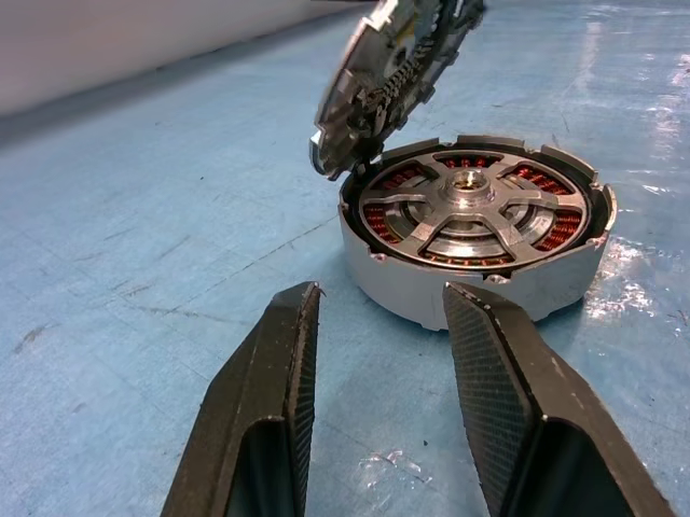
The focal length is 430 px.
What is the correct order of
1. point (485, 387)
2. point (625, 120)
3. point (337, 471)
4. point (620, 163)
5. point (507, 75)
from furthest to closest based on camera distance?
1. point (507, 75)
2. point (625, 120)
3. point (620, 163)
4. point (337, 471)
5. point (485, 387)

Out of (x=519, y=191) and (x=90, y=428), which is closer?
(x=90, y=428)

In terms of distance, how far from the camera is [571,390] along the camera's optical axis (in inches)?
2.38

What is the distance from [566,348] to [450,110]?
8.69 inches

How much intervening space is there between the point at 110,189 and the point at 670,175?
315 mm

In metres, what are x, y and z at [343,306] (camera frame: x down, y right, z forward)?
(0.016, -0.001, 0.159)

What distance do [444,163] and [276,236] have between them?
0.274 ft

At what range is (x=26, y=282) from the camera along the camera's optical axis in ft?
0.638

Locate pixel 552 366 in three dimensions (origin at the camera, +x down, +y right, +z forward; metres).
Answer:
(0.016, 0.032, 0.064)

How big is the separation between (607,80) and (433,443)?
0.325 metres

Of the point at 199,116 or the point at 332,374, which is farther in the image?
the point at 199,116

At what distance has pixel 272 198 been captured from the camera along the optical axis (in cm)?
23.0

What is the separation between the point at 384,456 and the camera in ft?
0.362

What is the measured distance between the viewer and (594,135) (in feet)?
0.803

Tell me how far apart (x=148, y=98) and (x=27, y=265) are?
11.18 inches

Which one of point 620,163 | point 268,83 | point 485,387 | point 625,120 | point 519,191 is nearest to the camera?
point 485,387

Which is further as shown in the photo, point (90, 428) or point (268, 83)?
point (268, 83)

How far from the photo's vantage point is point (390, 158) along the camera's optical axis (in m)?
0.178

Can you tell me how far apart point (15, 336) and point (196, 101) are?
11.71 inches

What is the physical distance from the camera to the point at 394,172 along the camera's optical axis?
172 mm

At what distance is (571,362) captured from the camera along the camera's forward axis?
128mm

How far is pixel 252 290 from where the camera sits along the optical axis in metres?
0.172

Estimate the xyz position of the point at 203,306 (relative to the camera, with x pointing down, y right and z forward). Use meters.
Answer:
(0.017, -0.056, 0.167)
